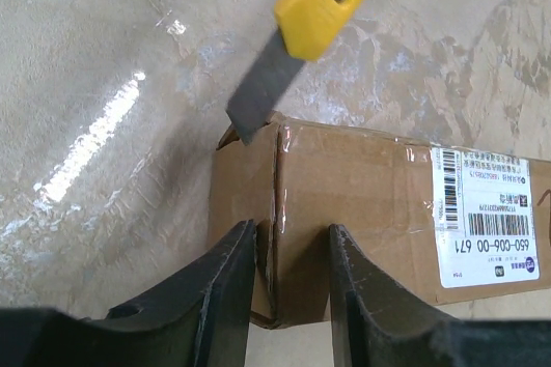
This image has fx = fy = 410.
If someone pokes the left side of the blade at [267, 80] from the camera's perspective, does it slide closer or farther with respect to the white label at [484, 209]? Closer.
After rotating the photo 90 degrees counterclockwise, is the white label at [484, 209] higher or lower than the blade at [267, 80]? Higher.
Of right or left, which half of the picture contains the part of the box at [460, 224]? Right.
